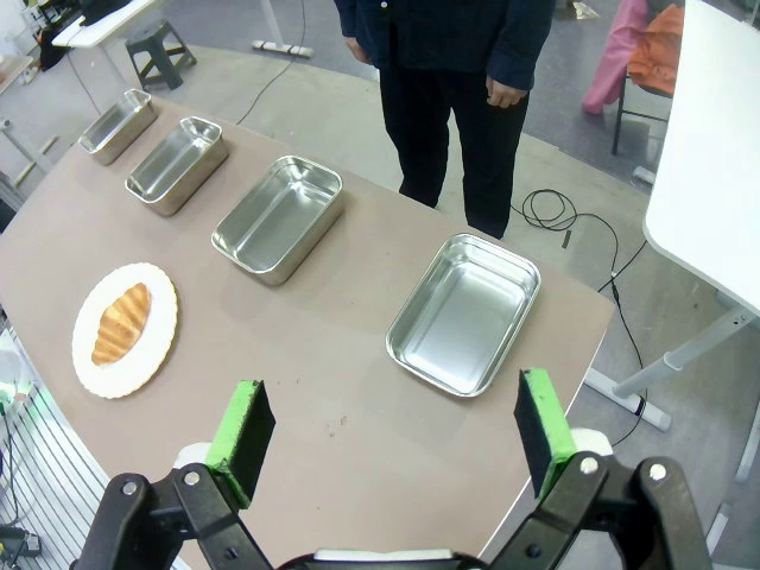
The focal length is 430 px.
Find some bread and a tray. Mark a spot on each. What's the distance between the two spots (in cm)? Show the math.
Bread: pixel (122, 321), depth ≈ 55.4 cm
Tray: pixel (453, 335), depth ≈ 52.2 cm
Difference across the image ≈ 46.9 cm
Depth difference = 55.4 - 52.2 = 3.2 cm
Distance = √(difference across the image² + depth difference²) = √(46.9² + 3.2²) = 47.0 cm
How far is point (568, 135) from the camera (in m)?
1.764
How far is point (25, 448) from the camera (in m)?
0.676
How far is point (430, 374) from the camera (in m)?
0.500
